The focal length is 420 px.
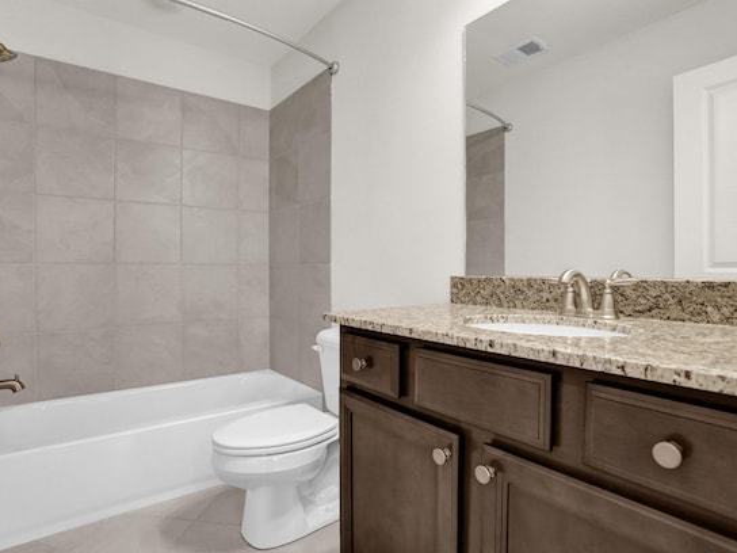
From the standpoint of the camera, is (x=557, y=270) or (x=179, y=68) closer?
(x=557, y=270)

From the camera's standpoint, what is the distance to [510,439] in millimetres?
748

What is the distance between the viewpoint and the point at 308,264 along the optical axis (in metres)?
2.48

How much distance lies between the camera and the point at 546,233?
1.30 m

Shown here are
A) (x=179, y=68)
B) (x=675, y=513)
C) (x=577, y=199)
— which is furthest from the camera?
(x=179, y=68)

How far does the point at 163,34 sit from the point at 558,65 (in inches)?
90.5

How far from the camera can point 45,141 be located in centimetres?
221

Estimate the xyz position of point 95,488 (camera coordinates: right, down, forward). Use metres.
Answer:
(-1.15, 0.89, 1.81)

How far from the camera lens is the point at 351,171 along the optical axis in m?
2.11

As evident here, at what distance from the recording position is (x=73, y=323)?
7.55 ft

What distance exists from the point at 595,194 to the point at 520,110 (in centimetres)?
40

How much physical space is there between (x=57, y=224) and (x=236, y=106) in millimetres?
1249

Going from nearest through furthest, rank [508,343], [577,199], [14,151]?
[508,343], [577,199], [14,151]

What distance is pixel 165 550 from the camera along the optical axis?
1.62 m

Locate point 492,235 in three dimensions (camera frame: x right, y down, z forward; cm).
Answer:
(43, -14, 145)

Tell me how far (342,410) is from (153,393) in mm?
1756

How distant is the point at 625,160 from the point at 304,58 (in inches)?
79.9

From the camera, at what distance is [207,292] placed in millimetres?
2704

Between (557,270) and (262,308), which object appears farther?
(262,308)

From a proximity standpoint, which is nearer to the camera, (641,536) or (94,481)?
(641,536)

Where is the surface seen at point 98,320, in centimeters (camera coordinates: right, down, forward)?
(-149, 24, 236)

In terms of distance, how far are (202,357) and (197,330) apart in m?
0.18

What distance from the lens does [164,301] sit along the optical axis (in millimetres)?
2555
